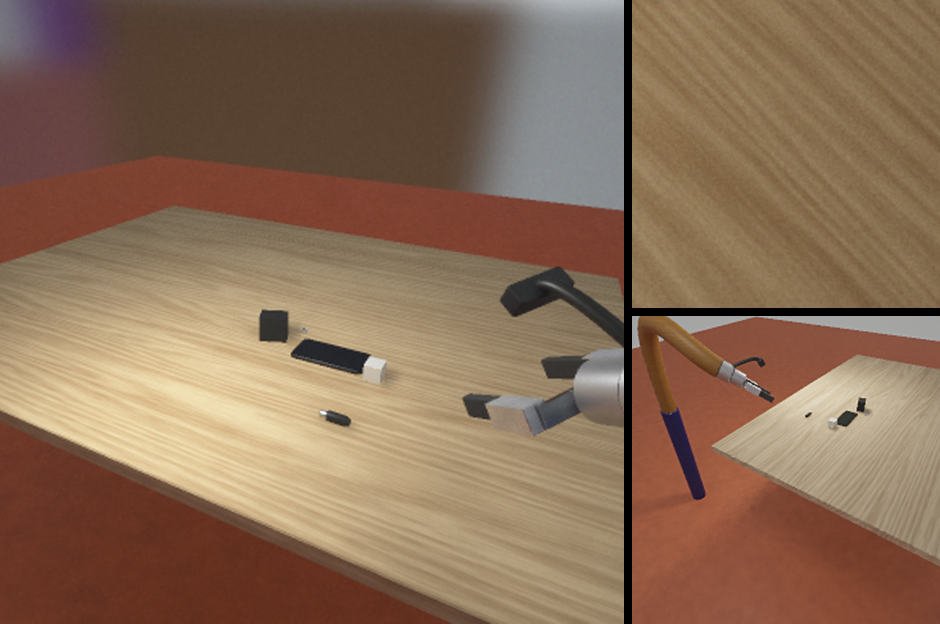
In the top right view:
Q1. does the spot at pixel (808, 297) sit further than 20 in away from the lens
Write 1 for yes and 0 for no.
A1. 0

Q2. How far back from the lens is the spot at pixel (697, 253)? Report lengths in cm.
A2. The spot at pixel (697, 253) sits about 32.0 cm away.

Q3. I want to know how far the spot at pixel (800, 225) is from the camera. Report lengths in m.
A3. I'd estimate 0.348 m.

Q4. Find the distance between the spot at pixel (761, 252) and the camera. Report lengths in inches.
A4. It's roughly 13.1 in from the lens.

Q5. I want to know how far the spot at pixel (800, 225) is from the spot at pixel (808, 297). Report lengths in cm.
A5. Roughly 3.7 cm in a straight line.

